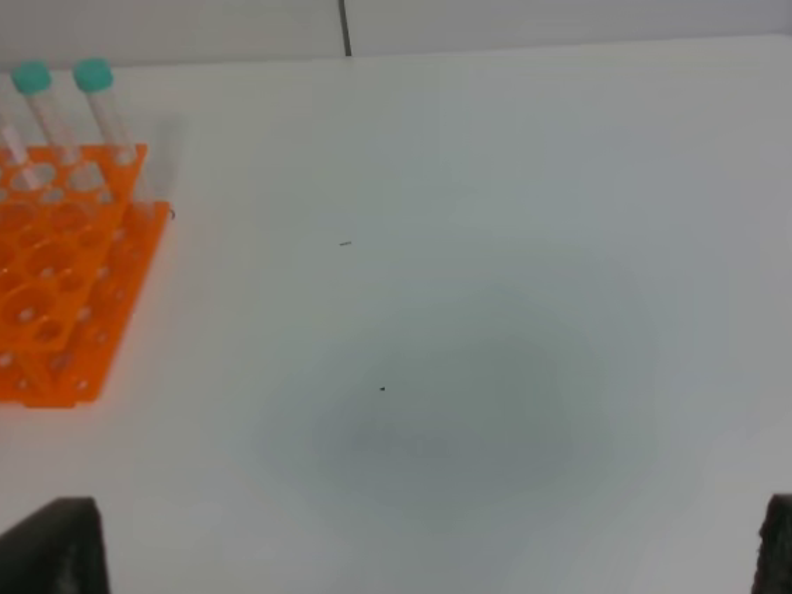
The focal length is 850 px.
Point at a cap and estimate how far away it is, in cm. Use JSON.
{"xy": [91, 73], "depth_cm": 41.3}
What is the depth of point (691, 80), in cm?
56.0
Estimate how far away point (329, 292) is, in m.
0.433
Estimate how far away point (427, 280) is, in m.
0.438
